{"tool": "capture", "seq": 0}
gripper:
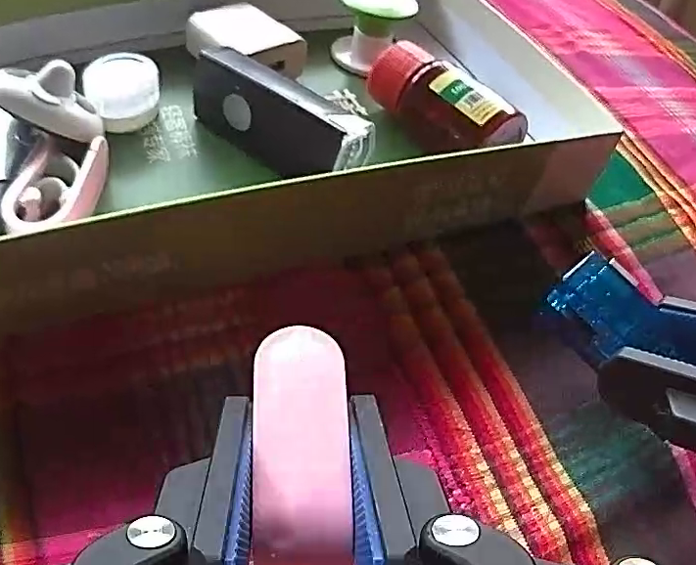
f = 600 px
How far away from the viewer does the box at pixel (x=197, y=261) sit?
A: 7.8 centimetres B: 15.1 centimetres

B

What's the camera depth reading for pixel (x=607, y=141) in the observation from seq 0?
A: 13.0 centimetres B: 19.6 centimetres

B

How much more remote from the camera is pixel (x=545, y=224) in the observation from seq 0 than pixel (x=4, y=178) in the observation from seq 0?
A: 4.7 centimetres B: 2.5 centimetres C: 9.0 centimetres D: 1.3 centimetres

A

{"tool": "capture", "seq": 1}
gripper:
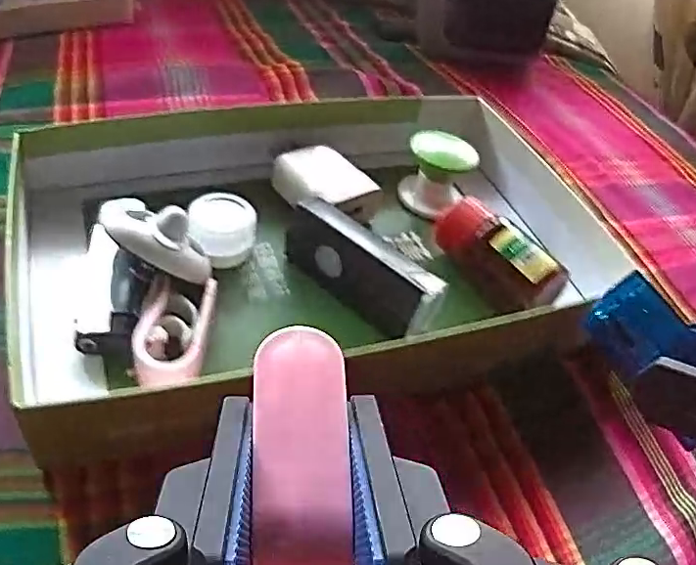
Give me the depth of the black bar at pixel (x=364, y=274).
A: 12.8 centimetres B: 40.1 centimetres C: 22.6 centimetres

C

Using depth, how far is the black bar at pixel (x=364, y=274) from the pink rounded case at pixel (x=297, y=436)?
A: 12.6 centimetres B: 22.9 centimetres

A

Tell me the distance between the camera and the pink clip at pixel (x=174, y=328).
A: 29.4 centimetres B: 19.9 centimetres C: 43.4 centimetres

B

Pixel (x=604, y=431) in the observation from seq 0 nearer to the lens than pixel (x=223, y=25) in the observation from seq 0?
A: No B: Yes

B

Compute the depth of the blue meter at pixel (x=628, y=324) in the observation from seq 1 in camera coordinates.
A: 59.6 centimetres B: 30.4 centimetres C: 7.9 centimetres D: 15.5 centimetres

D

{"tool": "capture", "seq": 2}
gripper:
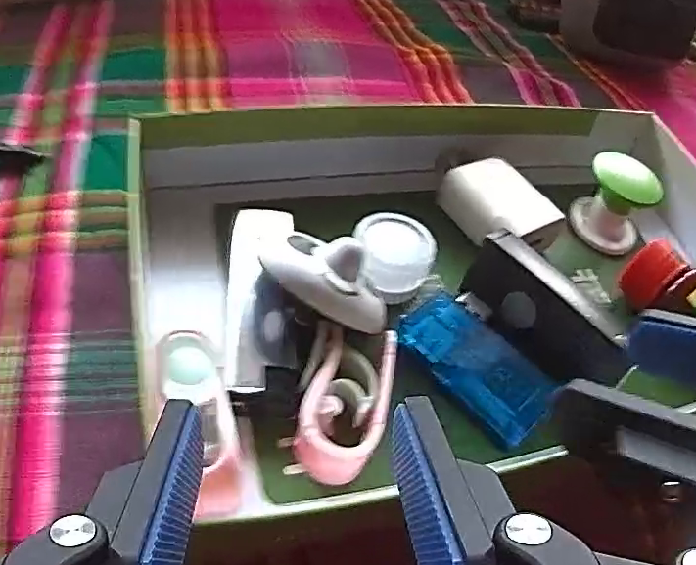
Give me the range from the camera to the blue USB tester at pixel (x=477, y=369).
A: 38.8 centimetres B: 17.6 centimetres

B

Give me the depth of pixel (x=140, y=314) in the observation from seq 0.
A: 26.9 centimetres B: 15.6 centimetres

B

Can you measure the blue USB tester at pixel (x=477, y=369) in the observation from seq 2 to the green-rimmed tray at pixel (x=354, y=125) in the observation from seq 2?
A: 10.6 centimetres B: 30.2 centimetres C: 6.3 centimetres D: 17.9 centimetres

A

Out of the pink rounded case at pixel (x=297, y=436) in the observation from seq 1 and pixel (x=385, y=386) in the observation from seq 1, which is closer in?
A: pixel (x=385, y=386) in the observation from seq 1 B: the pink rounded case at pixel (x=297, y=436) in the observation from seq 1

B

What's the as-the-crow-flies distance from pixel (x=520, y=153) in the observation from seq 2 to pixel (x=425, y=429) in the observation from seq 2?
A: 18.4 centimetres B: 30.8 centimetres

A

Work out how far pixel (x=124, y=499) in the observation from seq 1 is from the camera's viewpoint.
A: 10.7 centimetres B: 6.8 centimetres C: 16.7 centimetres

C

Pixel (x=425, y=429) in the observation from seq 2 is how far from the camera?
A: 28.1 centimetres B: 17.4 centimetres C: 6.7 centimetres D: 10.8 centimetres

D

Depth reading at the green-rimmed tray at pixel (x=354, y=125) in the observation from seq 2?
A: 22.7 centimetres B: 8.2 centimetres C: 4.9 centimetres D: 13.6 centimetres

A

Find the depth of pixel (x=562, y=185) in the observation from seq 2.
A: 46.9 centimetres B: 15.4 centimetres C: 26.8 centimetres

C

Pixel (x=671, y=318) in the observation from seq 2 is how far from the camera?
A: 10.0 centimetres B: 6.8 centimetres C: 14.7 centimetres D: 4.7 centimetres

C

